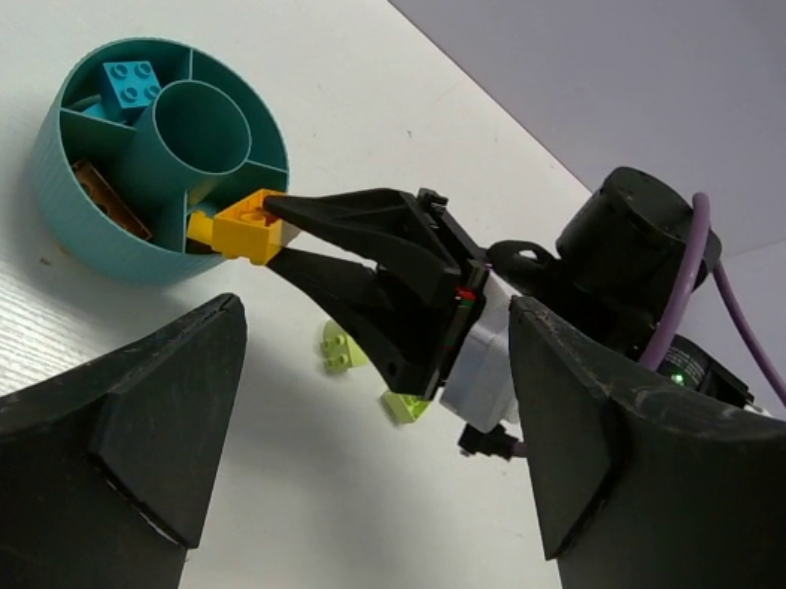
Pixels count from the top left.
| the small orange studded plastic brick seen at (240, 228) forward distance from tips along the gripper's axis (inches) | 5 |
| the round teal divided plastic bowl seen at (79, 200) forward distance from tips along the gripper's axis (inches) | 5 |
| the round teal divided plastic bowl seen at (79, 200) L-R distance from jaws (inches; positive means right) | -7 |
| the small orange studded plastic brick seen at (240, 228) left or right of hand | left |
